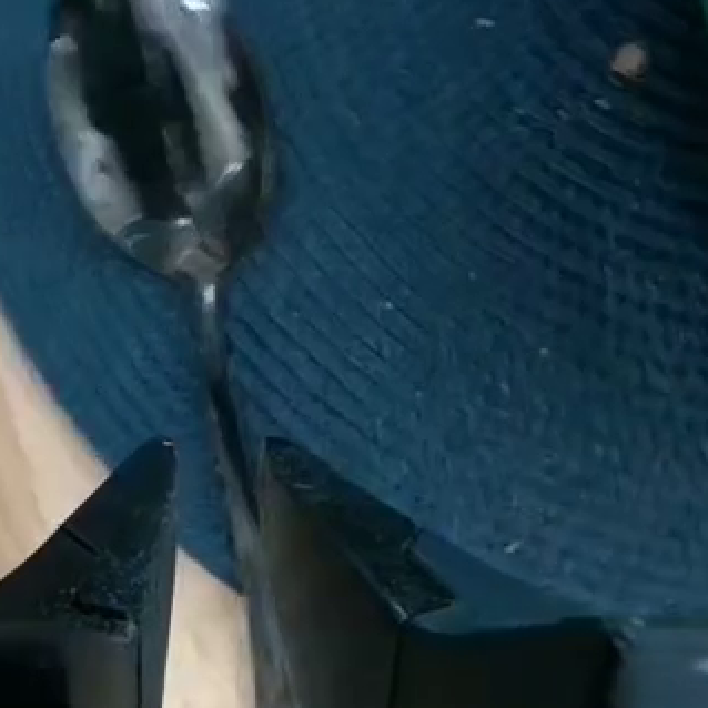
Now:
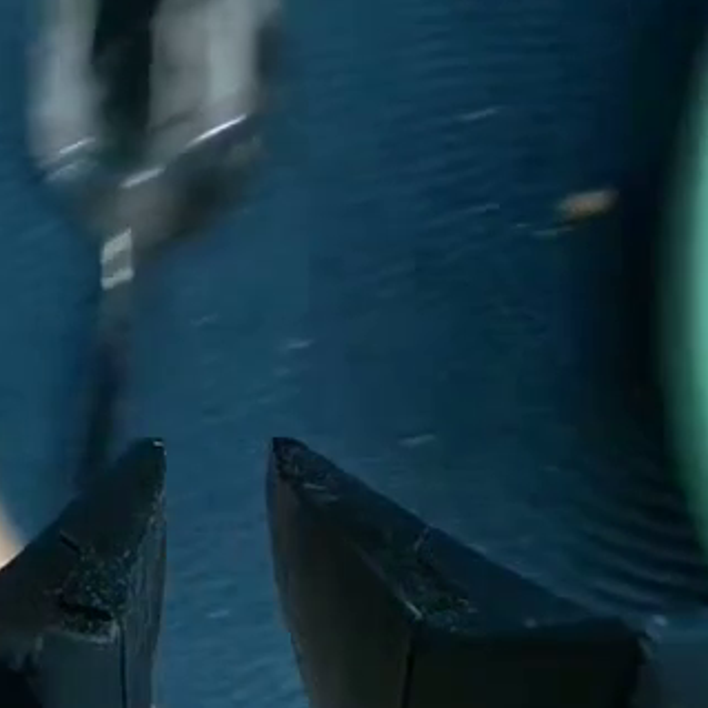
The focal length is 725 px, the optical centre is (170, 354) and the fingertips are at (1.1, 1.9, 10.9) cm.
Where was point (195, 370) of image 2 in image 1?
[299, 362]
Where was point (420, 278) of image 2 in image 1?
[480, 200]
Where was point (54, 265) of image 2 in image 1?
[151, 312]
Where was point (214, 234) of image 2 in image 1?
[269, 241]
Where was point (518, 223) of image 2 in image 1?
[558, 111]
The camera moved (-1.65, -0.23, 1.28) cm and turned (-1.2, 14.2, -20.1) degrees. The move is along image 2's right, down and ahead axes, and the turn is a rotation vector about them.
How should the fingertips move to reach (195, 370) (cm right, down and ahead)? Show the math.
In image 1: (299, 362)
Lens distortion: small
Corrected for the turn = (299, 362) rotated by (1.2, -14.2, 20.1) degrees = (114, 359)
Parallax in x = 114 - 195 = -81 px
Pixels from centre = 114 - 170 = -56 px
Depth = (focal length * move right - pixels from centre * move ahead) / parallax = (725 * (-1.65) - (-56) * 1.28) / (-81) = (-1196.25 - (-71.68)) / (-81) = -1124.57 / (-81) = 13.9 cm
Right of the camera = (x - centre x) * depth / focal length = (195 - 170) * 13.9 / 725 = 0.5 cm
Down from the camera = (y - centre y) * depth / focal length = (370 - 354) * 13.9 / 725 = 0.3 cm
Offset = (right, down, depth) - fingertips = (0.5, 0.3, 13.9) - (1.1, 1.9, 10.9) = (-0.6, -1.6, 3.0) cm
Between the fingers? no
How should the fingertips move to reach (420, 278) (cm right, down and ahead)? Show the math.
In image 1: (480, 200)
Lens distortion: small
Corrected for the turn = (480, 200) rotated by (1.2, -14.2, 20.1) degrees = (321, 274)
Parallax in x = 321 - 420 = -99 px
Pixels from centre = 321 - 170 = 151 px
Depth = (focal length * move right - pixels from centre * move ahead) / parallax = (725 * (-1.65) - 151 * 1.28) / (-99) = (-1196.25 - 193.28) / (-99) = -1389.53 / (-99) = 14.0 cm
Right of the camera = (x - centre x) * depth / focal length = (420 - 170) * 14.0 / 725 = 4.8 cm
Down from the camera = (y - centre y) * depth / focal length = (278 - 354) * 14.0 / 725 = -1.5 cm
Offset = (right, down, depth) - fingertips = (4.8, -1.5, 14.0) - (1.1, 1.9, 10.9) = (3.7, -3.4, 3.1) cm
Between the fingers? no
